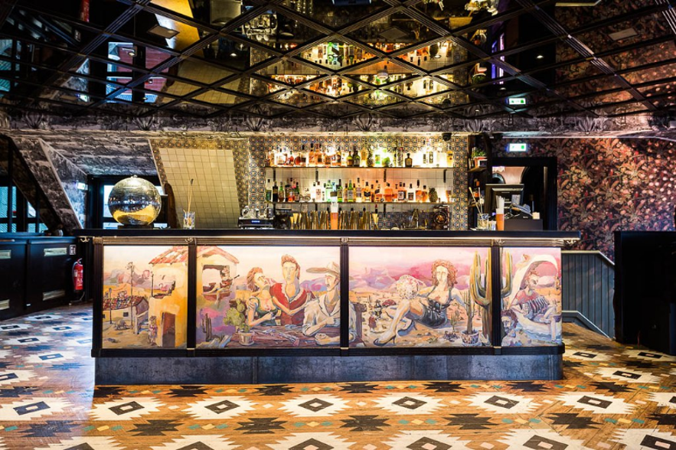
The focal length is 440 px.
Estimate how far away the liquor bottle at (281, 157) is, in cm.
751.2
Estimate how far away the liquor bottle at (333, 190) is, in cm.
735.2
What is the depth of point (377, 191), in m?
7.406
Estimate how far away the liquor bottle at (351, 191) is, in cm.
739.5
